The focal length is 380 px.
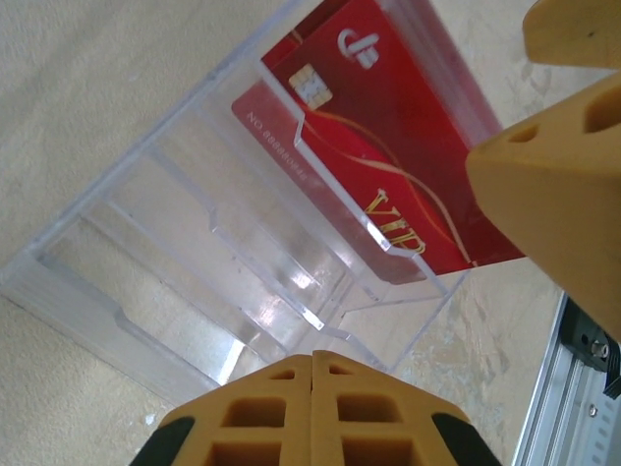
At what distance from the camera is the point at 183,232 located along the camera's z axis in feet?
0.462

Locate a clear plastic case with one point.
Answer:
[193,262]

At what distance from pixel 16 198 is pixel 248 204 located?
0.076 meters

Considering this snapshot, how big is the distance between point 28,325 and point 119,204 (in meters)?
0.046

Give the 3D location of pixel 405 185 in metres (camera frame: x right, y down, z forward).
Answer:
(0.028, -0.014, 0.113)

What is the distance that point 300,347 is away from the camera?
6.60 inches

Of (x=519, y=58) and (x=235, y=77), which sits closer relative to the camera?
(x=235, y=77)

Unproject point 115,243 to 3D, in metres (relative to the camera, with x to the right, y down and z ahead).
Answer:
(-0.066, 0.004, 0.129)

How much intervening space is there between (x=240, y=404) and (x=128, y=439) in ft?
0.287

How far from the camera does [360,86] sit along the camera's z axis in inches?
3.83

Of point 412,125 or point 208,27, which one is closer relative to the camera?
point 412,125

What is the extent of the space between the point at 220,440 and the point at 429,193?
0.084 m

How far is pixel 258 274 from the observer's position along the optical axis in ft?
0.515

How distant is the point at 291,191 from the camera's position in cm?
16.5

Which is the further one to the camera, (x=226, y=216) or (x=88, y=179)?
(x=226, y=216)

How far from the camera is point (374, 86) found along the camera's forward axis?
0.096 m

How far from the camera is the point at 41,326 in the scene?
118 mm

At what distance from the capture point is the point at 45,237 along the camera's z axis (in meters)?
0.119

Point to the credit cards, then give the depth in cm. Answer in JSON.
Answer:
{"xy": [388, 164], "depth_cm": 11.0}
